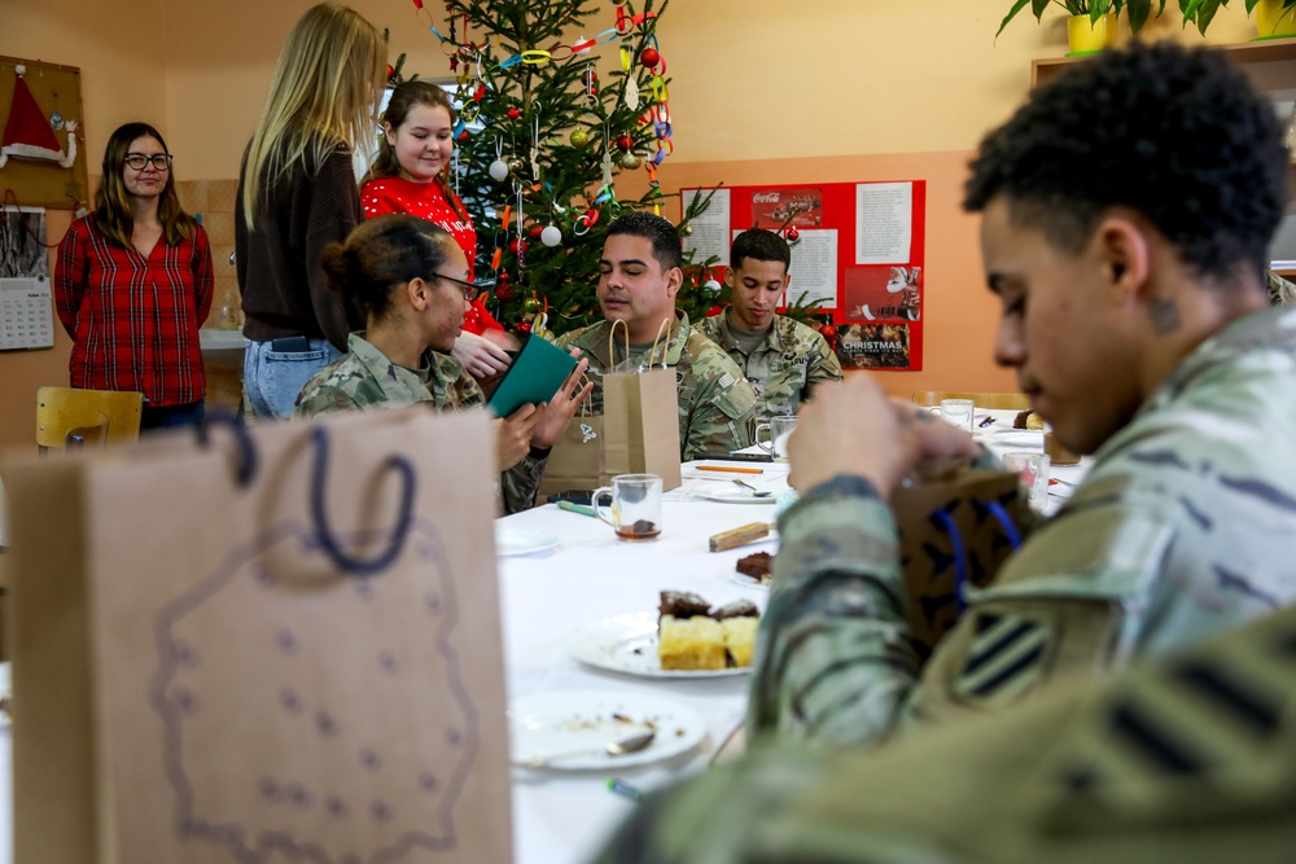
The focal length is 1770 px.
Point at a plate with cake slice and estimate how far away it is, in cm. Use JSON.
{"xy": [673, 639], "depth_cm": 186.4}
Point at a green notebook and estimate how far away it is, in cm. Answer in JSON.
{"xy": [532, 376], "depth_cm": 305.4}
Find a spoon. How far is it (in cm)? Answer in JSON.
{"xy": [582, 751], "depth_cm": 161.7}
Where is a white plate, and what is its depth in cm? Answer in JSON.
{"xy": [599, 727], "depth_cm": 168.0}
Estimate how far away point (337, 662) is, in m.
1.24
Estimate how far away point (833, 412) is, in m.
1.63
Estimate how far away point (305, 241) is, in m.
3.41
